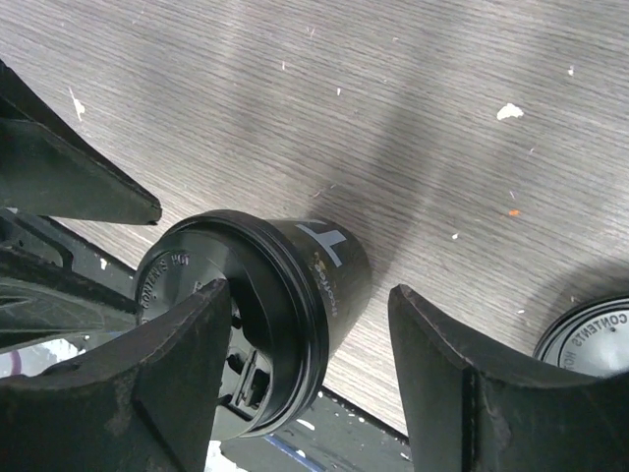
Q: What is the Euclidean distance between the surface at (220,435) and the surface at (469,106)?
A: 18 centimeters.
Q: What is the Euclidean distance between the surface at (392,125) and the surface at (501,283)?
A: 10 centimeters.
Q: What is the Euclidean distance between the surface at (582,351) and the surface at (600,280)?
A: 3 centimeters.
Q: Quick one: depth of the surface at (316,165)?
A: 24 centimeters.
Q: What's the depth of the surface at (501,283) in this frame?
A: 21 centimeters.
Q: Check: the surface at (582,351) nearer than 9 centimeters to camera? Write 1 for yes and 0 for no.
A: 0
